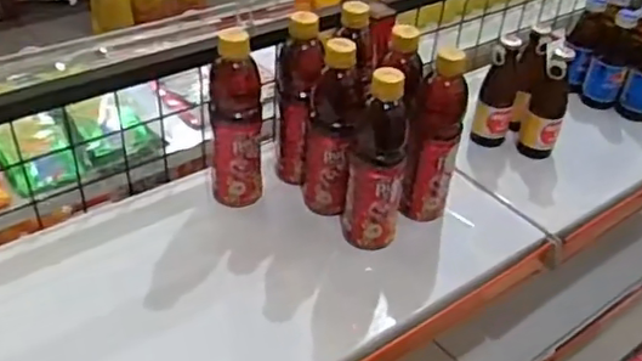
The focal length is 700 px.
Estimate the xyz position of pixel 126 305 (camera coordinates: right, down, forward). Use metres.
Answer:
(-0.184, 0.121, 0.665)

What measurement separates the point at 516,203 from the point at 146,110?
1.547 ft

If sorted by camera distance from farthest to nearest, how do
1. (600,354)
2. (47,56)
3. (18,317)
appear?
(600,354) > (47,56) > (18,317)

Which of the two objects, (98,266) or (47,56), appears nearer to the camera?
(98,266)

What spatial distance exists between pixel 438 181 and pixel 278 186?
0.621 ft

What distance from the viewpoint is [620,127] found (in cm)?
95.0

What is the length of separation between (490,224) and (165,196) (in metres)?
0.372

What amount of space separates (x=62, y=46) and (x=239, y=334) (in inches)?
21.03

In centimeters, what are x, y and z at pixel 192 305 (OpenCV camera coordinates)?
(-12.3, 12.2, 66.7)

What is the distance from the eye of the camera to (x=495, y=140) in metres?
0.851

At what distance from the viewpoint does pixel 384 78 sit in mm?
636

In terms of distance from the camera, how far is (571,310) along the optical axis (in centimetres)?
102.8

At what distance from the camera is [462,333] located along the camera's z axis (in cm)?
101.4

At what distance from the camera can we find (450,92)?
2.265ft

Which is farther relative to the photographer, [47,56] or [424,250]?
[47,56]

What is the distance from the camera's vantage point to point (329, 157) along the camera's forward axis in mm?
728

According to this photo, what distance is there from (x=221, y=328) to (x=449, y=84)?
12.71 inches

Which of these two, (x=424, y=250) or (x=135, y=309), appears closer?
(x=135, y=309)

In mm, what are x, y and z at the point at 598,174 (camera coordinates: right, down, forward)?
(389, -6, 958)

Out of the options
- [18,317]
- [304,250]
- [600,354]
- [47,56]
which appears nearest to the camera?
[18,317]

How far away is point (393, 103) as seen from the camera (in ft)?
2.117

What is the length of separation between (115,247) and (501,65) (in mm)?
480

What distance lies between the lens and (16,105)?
68.1 cm
